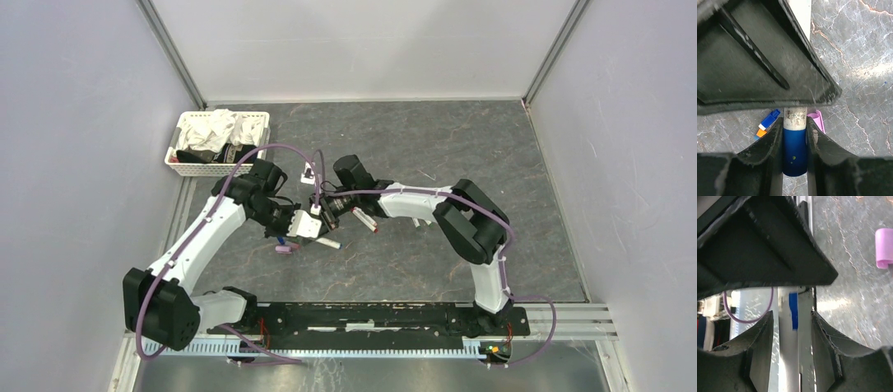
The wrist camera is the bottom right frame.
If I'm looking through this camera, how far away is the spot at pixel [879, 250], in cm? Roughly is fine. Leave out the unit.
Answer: 20
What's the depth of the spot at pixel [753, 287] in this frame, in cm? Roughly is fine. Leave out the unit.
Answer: 10
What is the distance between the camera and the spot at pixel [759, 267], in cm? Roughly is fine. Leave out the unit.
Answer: 10
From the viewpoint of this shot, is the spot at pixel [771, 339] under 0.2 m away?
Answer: yep
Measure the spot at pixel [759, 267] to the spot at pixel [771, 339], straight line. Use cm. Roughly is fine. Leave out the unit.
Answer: 5
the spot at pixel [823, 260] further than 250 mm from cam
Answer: nope
